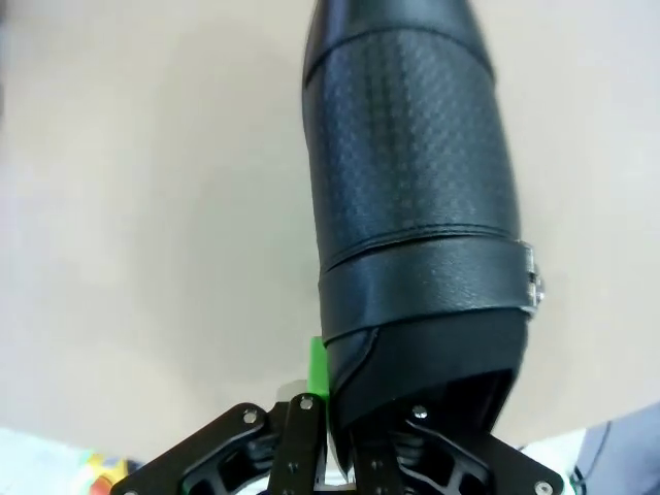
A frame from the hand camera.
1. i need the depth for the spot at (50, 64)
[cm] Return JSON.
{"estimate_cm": 24.1}
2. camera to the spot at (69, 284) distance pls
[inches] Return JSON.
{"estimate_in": 11.6}
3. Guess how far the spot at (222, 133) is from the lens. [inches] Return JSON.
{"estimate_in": 10.0}
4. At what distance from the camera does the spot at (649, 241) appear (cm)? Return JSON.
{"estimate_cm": 25.3}
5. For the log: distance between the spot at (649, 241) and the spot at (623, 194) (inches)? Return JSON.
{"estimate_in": 2.3}
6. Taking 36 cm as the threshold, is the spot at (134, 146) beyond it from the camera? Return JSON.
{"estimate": false}
